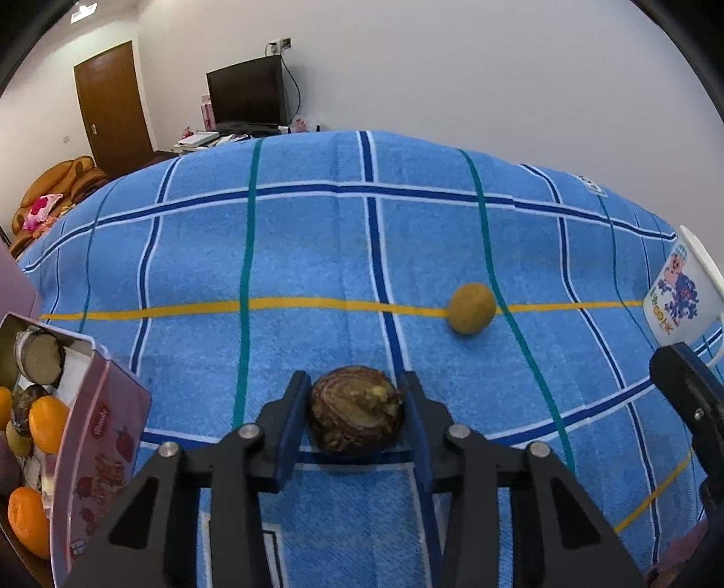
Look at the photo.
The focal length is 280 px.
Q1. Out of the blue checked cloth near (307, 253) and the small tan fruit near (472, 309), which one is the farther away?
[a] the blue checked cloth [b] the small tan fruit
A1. [a]

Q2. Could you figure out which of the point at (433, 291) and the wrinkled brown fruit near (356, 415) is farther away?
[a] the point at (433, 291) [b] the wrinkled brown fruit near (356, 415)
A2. [a]

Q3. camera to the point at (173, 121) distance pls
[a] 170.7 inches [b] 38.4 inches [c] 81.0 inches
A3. [c]

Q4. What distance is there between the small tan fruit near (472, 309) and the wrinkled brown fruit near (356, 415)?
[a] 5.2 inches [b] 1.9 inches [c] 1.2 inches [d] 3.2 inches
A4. [d]

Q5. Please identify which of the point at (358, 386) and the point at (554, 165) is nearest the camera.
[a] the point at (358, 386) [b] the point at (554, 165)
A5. [a]

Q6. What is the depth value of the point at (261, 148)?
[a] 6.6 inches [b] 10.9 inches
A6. [a]

